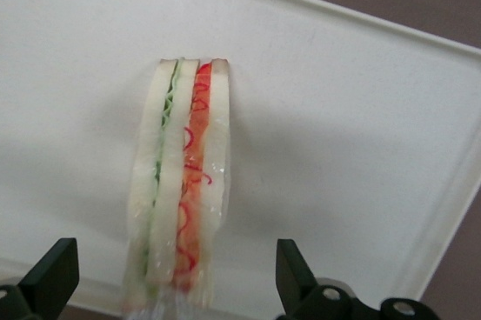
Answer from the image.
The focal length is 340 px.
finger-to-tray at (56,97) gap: 14cm
